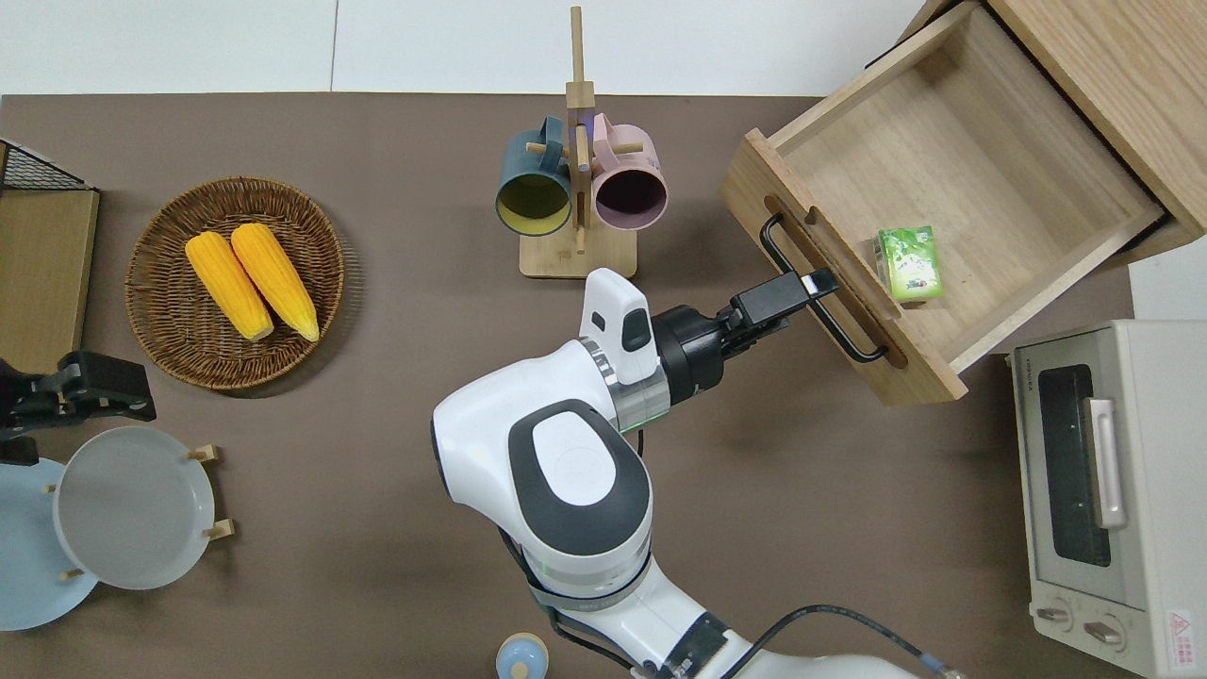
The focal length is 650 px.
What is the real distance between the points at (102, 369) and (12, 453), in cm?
12.8
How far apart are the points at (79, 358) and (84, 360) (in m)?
0.003
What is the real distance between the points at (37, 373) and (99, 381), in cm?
3.5
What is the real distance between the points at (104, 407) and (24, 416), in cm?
4.4
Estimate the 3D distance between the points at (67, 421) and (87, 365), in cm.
5.0
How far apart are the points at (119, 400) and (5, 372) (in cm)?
6.8
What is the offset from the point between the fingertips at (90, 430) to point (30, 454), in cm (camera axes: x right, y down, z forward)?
-3.8, 1.7, -1.1
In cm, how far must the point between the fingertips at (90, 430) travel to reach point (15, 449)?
4.7
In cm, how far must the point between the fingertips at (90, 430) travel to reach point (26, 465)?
4.7
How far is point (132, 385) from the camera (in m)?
0.473
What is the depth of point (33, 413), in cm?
43.4
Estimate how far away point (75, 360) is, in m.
0.429
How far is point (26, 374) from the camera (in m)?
0.420
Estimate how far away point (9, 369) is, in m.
0.411
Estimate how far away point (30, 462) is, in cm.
50.3
